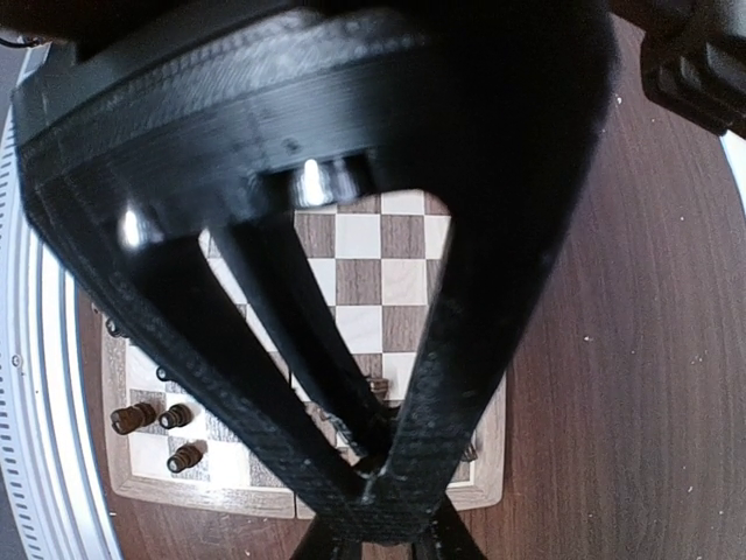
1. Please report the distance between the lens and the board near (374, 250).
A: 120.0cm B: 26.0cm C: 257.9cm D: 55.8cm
B: 26.0cm
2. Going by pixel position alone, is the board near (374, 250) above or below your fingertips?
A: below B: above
B: above
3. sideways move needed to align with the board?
0.5cm to the left.
